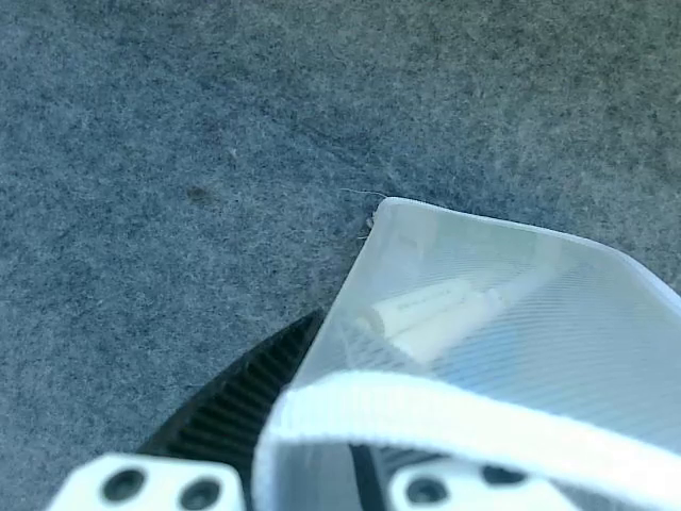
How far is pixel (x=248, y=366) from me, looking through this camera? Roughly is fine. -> approximately 4 inches
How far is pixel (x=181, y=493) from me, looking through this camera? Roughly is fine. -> approximately 3 inches
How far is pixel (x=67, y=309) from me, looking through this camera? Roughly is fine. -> approximately 9 inches
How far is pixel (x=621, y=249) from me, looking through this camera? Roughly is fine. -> approximately 9 inches
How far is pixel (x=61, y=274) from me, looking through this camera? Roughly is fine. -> approximately 9 inches
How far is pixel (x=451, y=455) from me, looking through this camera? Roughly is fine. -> approximately 3 inches
